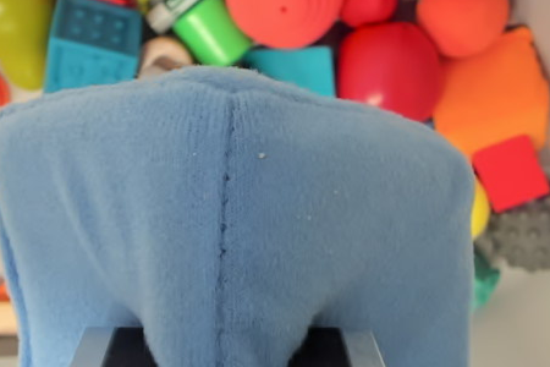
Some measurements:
(1) To land on the green cylinder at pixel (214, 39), should the yellow ball move up or down on screen?
A. down
B. up
Solution: B.
(2) Which horizontal direction does the yellow ball take toward the green cylinder in this image, right or left?
A. right
B. left
Solution: B.
(3) With the gripper camera view in mind, would the red soft block at pixel (507, 168) be wider than 3 cm?
A. Yes
B. No
Solution: A.
(4) Direction in the image for moving the red soft block at pixel (507, 168) to the green cylinder? Choose up or down.
A. down
B. up
Solution: B.
(5) right or left: where does the green cylinder have to go to get to the red soft block at pixel (507, 168)?
A. right
B. left
Solution: A.
(6) Given a maximum jaw aperture of 10 cm, is the green cylinder narrow enough to be grasped between the jaws?
A. Yes
B. No
Solution: A.
